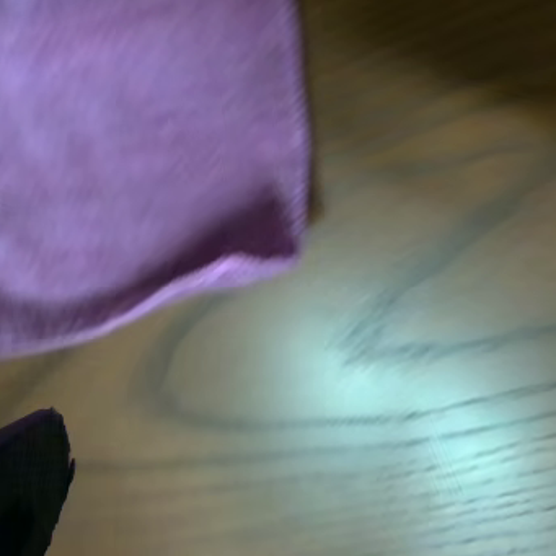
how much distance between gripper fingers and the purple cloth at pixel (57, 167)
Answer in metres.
About 0.171 m.
